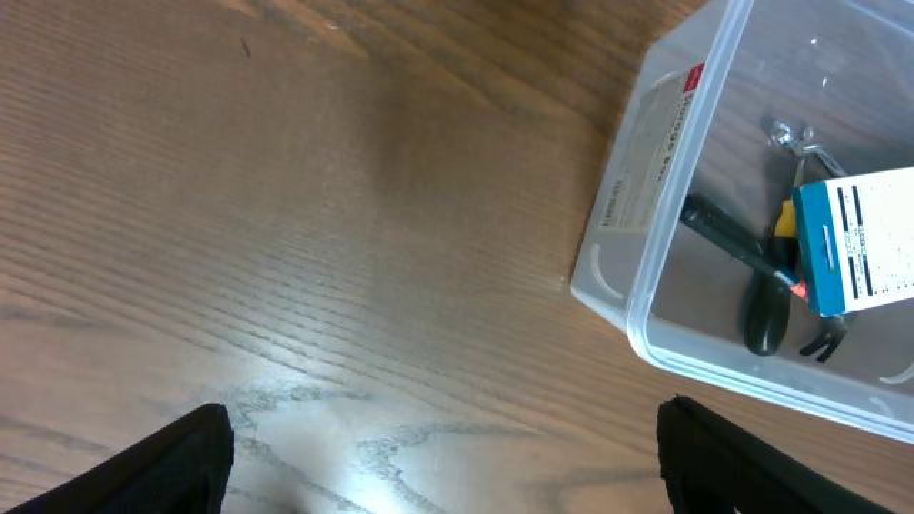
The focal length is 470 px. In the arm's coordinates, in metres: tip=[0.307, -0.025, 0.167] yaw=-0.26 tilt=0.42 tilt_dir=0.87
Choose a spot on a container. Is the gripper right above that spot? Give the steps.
Container: at (807, 62)
Going straight down, the gripper lands at: (403, 291)
Offset right in the picture ~ 0.261 m
Offset up in the picture ~ 0.145 m
Picture right, in the arm's axes = (cos(yaw), sin(yaw)) = (cos(-0.26), sin(-0.26)) = (0.966, -0.257)
Picture up, in the arm's axes = (-sin(yaw), cos(yaw)) = (0.257, 0.966)
Move = offset right * picture right + offset up * picture up = 0.261 * (0.966, -0.257) + 0.145 * (0.257, 0.966) = (0.289, 0.073) m
New position = tip + move = (0.307, -0.025) + (0.289, 0.073) = (0.596, 0.048) m
Length of the move = sqrt(0.289**2 + 0.073**2) = 0.298 m
Lined up (within 0.02 m)? 0.298 >= 0.02, so no
